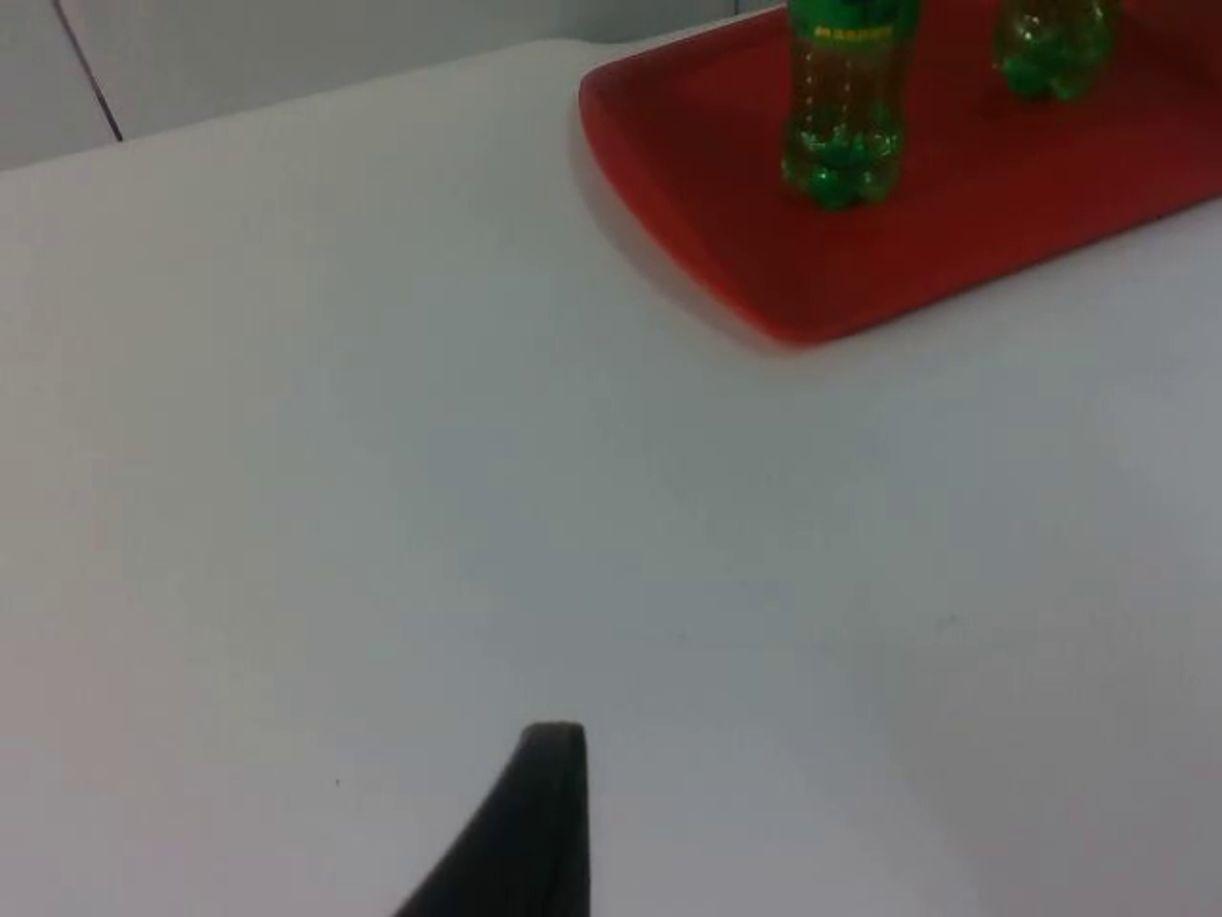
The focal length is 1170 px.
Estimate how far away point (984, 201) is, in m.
0.610
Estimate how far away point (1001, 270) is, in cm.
57.1
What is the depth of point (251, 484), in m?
0.527
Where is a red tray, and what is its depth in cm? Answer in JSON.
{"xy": [1012, 182], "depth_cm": 61.9}
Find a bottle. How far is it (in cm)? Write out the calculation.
Position in the image: (850, 42)
Endpoints: (793, 100), (901, 105)
Apparent size = sqrt((901 - 793)^2 + (105 - 100)^2) = 108 px
Real size ≈ 5.3 cm
Depth = focal length * real size / apparent size = 1170 * 5.3 / 108 = 57.4 cm
